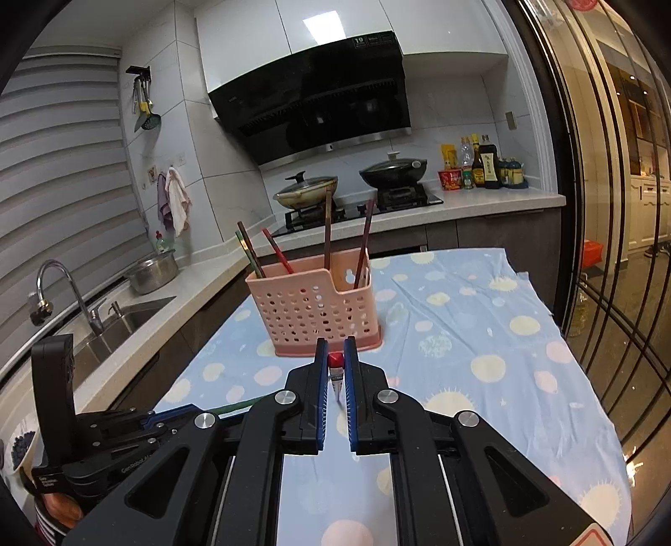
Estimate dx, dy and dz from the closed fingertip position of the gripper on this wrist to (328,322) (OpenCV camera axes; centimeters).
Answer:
(-1.4, 2.3, 25.7)

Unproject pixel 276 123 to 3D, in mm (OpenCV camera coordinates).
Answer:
(-314, -824, 1143)

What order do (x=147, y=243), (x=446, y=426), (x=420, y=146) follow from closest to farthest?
(x=446, y=426), (x=147, y=243), (x=420, y=146)

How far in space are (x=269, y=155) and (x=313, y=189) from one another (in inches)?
18.72

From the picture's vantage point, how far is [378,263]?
26.46 inches

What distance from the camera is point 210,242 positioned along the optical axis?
1059 mm

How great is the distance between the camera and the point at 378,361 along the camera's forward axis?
1.203 feet

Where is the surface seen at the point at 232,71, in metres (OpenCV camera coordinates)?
(-0.496, -0.998, 0.854)

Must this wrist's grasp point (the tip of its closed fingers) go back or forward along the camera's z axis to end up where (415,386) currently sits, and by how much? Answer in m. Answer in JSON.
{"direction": "forward", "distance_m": 0.176}

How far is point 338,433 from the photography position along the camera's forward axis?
0.884 feet

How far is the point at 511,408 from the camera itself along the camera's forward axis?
22.5cm

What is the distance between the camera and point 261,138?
1.222 metres

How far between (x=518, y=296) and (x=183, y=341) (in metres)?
0.794

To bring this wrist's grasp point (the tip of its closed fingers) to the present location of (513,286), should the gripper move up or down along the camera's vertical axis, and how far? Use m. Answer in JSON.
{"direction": "up", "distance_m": 0.028}

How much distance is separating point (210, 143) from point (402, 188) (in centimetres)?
92.0

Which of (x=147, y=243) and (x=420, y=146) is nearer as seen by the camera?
(x=147, y=243)

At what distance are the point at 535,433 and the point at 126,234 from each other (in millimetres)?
1512

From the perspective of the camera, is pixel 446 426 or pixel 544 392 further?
pixel 544 392

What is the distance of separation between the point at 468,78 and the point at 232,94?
1287 millimetres

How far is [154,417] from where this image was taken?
0.163 metres

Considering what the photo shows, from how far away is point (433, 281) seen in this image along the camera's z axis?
54.0 cm

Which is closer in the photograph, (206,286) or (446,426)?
(446,426)

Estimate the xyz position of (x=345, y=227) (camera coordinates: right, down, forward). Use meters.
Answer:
(0.031, -0.202, 0.939)

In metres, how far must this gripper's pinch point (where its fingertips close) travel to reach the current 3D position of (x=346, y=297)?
0.238

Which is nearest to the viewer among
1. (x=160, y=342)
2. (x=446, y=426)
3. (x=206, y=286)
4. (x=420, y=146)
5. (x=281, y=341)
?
(x=446, y=426)

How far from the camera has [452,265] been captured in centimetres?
57.5

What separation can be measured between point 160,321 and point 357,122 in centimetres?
124.6
